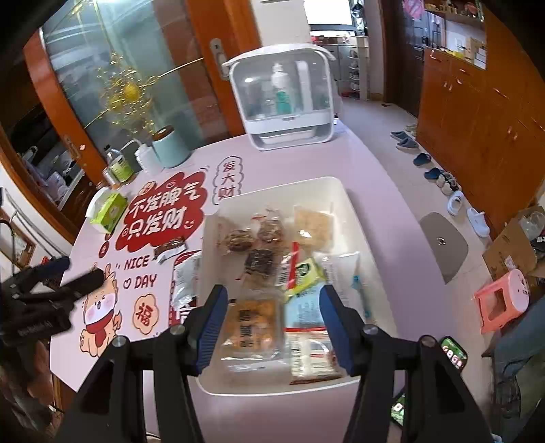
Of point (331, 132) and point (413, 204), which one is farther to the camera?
point (413, 204)

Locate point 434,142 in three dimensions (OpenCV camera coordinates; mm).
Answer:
(1492, -852, 1356)

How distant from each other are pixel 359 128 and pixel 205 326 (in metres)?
2.36

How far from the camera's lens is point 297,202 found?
0.39 metres

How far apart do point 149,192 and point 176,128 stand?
277 millimetres

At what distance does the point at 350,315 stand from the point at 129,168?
906mm

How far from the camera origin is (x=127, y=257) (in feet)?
1.50

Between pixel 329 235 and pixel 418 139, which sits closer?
pixel 329 235

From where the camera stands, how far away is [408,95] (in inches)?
73.69

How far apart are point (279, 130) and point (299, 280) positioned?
16.16 inches

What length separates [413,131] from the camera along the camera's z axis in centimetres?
168.9

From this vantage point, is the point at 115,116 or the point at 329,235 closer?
the point at 329,235

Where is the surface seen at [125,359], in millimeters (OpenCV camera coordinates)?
(-57, 48, 54)

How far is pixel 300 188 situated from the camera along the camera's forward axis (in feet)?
1.19

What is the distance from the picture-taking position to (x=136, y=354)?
2.45 inches

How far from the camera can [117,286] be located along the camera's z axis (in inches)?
16.10

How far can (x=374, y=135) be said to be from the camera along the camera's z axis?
178.1 cm

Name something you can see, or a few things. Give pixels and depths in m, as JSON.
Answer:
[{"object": "white tray", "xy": [351, 218], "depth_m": 0.309}]
